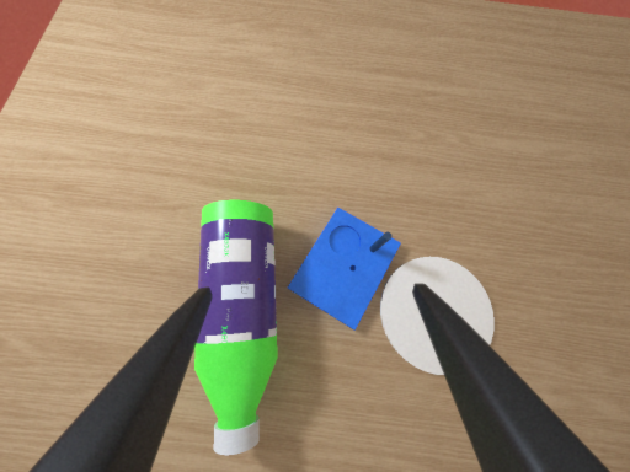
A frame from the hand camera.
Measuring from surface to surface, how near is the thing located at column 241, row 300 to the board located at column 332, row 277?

12 millimeters

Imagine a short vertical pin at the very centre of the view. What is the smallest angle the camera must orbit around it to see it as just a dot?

16°

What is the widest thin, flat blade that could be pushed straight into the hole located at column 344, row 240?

29 millimeters

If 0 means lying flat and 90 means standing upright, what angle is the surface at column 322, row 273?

0°

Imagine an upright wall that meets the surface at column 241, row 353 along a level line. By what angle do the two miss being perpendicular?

19°

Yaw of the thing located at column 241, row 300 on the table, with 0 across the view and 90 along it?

86°

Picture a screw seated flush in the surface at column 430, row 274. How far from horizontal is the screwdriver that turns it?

90°

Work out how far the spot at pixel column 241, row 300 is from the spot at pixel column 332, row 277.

84 millimeters

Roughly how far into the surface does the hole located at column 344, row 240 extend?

4 millimeters

